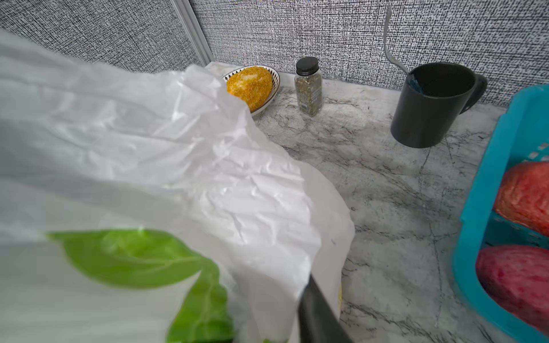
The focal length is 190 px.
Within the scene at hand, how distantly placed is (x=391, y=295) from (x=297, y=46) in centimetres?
54.7

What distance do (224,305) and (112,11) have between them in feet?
2.568

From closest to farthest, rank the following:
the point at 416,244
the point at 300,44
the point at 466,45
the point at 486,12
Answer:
the point at 416,244, the point at 486,12, the point at 466,45, the point at 300,44

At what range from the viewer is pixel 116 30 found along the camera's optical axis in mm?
562

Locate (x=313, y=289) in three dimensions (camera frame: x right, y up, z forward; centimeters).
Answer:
(1.8, -4.4, 7.4)

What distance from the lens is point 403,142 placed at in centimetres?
34.3

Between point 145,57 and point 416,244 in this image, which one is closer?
point 416,244

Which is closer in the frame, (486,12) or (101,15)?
(486,12)

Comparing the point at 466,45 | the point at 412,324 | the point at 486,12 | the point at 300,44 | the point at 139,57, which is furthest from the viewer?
the point at 139,57

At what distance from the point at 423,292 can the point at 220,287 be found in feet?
0.904

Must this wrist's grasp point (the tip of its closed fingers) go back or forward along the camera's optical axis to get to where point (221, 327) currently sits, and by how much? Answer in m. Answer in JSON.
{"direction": "back", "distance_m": 0.031}

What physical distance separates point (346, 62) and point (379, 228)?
0.380 meters

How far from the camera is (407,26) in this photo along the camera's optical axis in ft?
1.203

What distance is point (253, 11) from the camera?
0.541 meters

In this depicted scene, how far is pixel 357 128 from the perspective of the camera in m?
0.399

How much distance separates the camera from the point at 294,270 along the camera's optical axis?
0.075m

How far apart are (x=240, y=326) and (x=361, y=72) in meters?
0.538

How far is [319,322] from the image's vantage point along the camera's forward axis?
61 mm

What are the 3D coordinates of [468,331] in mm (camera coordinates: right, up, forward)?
(213, -164, 204)

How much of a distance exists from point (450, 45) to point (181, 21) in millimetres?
755

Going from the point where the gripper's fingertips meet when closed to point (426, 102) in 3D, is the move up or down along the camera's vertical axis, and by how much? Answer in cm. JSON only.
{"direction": "up", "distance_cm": 13.3}

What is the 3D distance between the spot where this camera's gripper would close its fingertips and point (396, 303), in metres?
0.231

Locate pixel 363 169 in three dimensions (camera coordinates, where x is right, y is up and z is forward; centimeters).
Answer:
(17.2, -0.6, 34.3)

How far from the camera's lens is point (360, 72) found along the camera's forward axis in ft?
1.539

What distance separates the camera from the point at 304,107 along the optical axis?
440 millimetres

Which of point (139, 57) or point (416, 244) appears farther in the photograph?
point (139, 57)

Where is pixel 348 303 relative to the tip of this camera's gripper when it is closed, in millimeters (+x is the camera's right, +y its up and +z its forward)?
(102, -112, 147)
